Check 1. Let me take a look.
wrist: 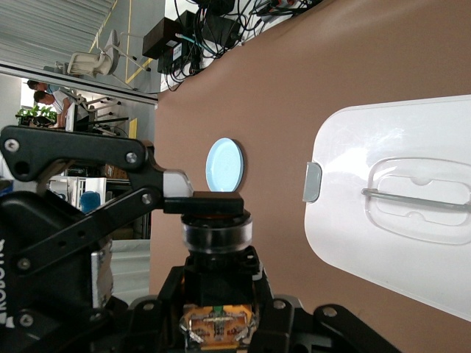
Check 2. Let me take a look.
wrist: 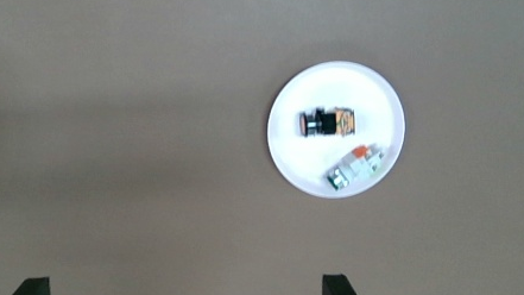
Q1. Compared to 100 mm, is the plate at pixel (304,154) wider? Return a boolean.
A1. True

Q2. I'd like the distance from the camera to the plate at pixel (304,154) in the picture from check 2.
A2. The distance from the camera to the plate at pixel (304,154) in the picture from check 2 is 635 mm.

